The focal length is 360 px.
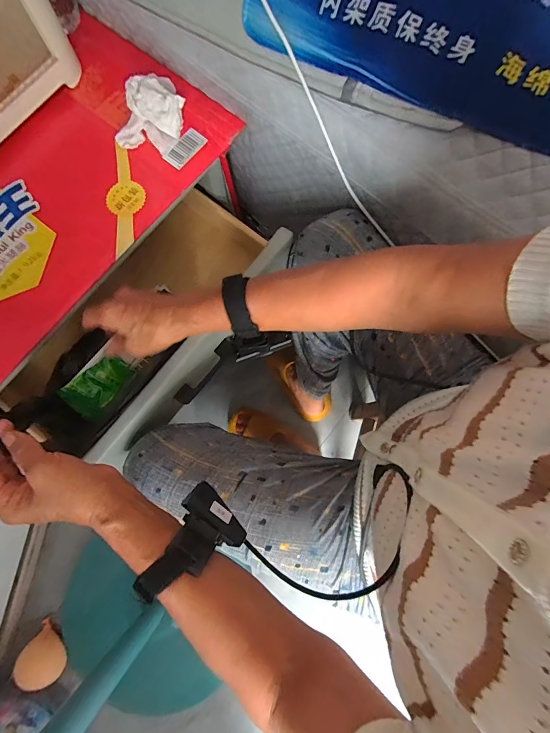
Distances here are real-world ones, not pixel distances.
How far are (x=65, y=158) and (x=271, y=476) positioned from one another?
500mm

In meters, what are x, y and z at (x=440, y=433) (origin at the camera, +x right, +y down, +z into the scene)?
(0.127, 0.052, 0.278)

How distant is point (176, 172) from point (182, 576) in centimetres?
47.2

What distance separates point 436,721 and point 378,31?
1.814ft

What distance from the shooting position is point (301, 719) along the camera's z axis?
0.817 ft

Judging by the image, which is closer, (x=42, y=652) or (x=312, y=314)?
(x=312, y=314)

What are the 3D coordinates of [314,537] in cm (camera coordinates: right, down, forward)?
(4.7, 20.3, 43.0)

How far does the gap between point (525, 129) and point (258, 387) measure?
660 mm

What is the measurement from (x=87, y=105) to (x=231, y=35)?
23.2cm

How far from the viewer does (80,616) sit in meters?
0.783

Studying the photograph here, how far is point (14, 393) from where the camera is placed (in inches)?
19.57

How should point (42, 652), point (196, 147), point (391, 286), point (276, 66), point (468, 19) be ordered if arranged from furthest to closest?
point (42, 652) → point (196, 147) → point (276, 66) → point (468, 19) → point (391, 286)

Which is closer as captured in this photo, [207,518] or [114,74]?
[207,518]

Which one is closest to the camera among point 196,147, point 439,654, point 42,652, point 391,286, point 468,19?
point 439,654

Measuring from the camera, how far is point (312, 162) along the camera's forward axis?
17.81 inches

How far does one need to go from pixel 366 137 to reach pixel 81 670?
1.063m

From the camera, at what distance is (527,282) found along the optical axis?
8.35 inches

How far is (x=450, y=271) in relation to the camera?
261 millimetres

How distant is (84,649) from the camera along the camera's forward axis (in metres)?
0.763

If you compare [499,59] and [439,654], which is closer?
[439,654]

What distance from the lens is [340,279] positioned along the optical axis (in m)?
0.315

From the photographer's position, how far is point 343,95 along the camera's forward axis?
38.4 centimetres

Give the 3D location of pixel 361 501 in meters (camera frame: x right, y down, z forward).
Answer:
(0.101, 0.159, 0.427)
